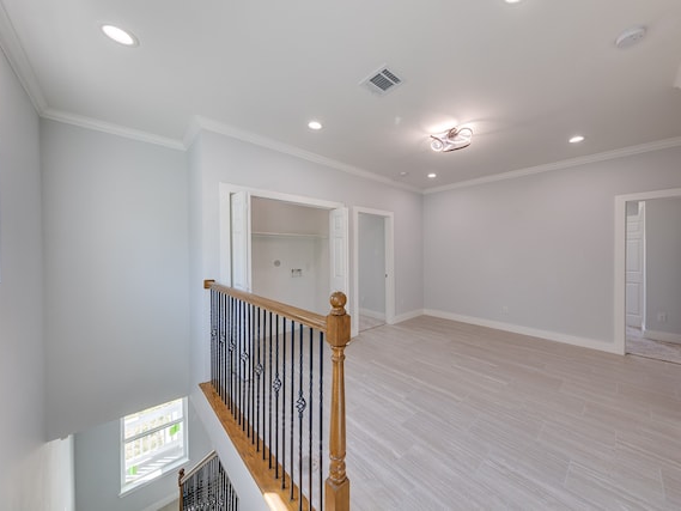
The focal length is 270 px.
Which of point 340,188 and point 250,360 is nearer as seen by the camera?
point 250,360

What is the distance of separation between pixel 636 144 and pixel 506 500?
427 cm

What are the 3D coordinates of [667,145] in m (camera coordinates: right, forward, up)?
(3.99, 3.00, 1.34)

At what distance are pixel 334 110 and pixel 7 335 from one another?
2.97 metres

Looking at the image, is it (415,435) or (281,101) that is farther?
(281,101)

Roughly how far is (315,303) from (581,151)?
15.6ft

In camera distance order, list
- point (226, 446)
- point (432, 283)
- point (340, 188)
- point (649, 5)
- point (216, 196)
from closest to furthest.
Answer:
point (649, 5), point (226, 446), point (216, 196), point (340, 188), point (432, 283)

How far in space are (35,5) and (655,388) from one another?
18.3 feet

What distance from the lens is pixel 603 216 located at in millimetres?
3490

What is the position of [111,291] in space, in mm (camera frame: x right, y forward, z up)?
(-2422, 3002, -387)

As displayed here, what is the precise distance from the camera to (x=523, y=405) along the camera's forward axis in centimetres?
227

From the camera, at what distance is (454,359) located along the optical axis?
129 inches

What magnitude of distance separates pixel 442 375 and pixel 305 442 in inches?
64.3

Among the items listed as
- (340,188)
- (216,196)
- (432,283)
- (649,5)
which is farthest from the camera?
(432,283)

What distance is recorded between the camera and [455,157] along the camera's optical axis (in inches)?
147

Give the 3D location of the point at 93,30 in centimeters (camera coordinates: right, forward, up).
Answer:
(-150, 173, 138)

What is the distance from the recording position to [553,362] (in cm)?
313

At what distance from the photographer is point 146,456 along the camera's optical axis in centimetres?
458

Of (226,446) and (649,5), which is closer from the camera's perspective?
(649,5)

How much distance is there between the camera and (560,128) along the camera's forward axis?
2.78 m

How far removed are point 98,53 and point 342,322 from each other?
2.47 m

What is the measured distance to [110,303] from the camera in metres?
2.99

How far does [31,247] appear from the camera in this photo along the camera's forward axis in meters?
2.39
